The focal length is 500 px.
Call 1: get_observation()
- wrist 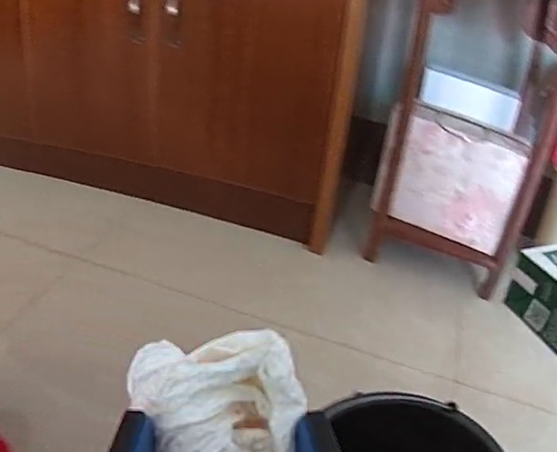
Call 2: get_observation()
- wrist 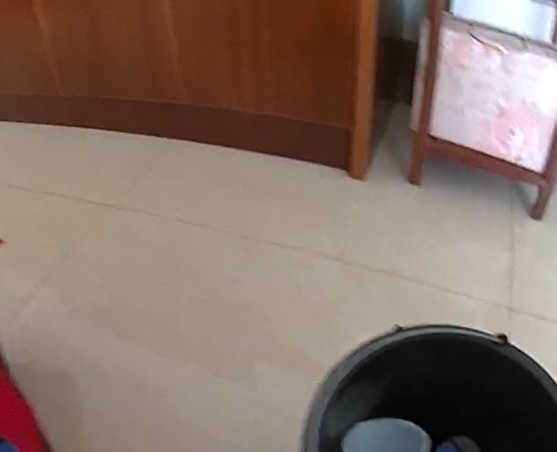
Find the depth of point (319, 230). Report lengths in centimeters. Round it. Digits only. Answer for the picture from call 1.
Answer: 105
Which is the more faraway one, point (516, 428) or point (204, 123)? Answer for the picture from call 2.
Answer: point (204, 123)
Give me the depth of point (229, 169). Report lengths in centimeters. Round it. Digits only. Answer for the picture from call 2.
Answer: 106
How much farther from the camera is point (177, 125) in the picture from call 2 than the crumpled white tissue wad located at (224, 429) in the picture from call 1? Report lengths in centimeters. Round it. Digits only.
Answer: 102
